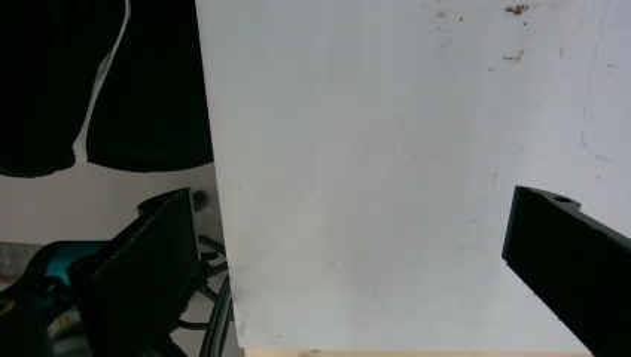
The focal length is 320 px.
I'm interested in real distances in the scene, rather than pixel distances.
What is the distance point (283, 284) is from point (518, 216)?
0.254 meters

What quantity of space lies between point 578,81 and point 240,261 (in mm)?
317

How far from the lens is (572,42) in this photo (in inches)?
9.38

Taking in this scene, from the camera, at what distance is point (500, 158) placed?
0.265m

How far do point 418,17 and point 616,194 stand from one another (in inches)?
8.81

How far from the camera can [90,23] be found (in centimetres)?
29.4

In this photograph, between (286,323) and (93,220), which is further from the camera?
(93,220)

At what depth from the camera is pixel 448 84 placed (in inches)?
9.85

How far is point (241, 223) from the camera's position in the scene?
0.960 feet

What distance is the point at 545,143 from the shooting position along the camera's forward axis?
10.24 inches

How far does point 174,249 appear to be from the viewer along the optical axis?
8.6 cm

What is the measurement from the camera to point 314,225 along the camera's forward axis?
0.290 meters

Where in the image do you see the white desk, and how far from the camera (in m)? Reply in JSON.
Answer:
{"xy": [387, 185], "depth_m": 0.276}

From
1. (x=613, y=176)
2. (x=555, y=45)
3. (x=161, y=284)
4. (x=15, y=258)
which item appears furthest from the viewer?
(x=15, y=258)

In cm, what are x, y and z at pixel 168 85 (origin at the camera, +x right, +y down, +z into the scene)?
(-15.8, -10.2, 34.9)

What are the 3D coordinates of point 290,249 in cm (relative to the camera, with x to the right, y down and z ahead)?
(-2.1, 6.4, 29.8)

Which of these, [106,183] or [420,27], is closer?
[420,27]

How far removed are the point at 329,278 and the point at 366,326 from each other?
0.066 meters
